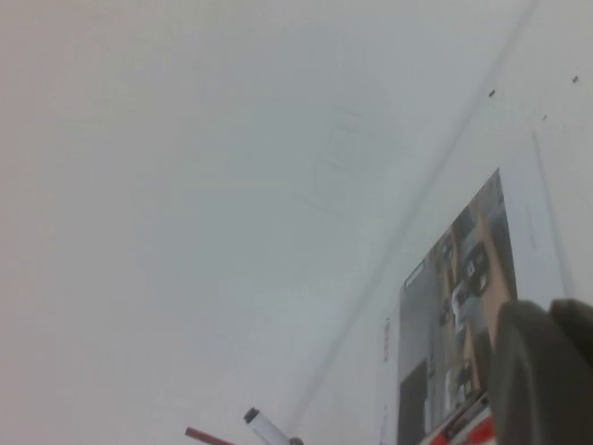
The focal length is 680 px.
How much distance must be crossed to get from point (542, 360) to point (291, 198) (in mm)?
746

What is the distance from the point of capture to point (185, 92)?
0.778m

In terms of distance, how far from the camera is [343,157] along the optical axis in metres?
0.813

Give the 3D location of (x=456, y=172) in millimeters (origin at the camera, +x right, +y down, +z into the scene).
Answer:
(178, -56, 764)

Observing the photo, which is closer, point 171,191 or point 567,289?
point 567,289

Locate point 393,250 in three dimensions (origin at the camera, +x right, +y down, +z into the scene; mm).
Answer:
(122, 35, 859)

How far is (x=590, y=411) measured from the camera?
0.252 feet

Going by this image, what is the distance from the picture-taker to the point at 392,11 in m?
0.736

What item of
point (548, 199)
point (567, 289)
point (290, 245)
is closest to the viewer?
point (567, 289)

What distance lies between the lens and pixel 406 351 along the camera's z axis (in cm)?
69.5

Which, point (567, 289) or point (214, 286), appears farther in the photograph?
point (214, 286)

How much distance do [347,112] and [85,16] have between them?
0.307m

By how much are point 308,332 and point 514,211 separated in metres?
0.411

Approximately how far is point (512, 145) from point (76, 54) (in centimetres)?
47.5

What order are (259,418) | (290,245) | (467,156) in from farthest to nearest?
1. (290,245)
2. (467,156)
3. (259,418)

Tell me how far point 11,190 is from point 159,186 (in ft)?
0.577

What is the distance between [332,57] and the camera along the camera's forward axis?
0.758m

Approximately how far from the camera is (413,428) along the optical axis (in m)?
0.611

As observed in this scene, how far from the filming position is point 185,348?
0.919m

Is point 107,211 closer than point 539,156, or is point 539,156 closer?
point 539,156

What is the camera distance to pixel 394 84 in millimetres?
774

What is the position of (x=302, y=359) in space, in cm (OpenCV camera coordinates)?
(0.8, 19.2, 95.0)

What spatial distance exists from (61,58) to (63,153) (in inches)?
4.34
